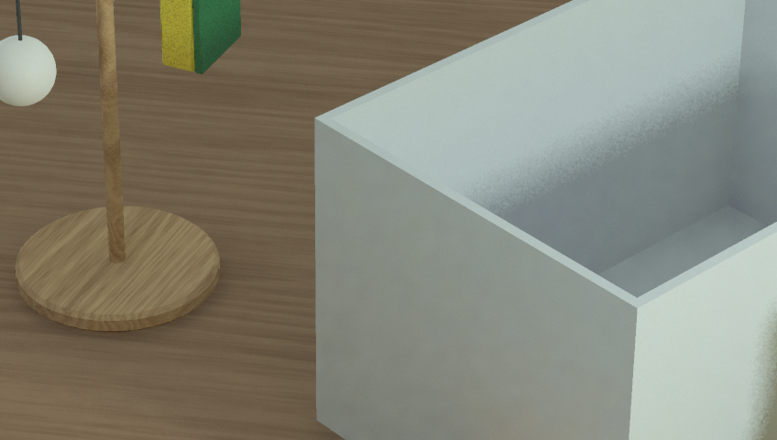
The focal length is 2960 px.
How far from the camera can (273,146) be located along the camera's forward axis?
2120 mm

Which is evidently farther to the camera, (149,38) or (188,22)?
(149,38)

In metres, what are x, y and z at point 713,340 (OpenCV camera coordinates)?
(0.179, 0.066, 1.632)

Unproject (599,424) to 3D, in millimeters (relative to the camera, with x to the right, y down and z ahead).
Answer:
(116, 113, 1630)

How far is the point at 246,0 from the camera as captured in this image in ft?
7.544

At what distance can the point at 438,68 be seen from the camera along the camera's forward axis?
1.777 m

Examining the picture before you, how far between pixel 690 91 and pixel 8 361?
482mm

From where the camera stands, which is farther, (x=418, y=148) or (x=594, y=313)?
(x=418, y=148)

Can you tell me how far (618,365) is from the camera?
62.93 inches

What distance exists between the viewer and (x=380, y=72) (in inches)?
86.93

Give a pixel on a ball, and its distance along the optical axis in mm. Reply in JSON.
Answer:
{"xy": [25, 71], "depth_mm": 1766}

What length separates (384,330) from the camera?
5.758 feet

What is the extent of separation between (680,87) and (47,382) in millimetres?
458

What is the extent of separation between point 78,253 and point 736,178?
453 mm

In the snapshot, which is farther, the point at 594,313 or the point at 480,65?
the point at 480,65

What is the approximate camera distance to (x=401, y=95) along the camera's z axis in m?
1.763

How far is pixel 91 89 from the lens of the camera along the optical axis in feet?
7.166

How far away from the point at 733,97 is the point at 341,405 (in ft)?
1.232
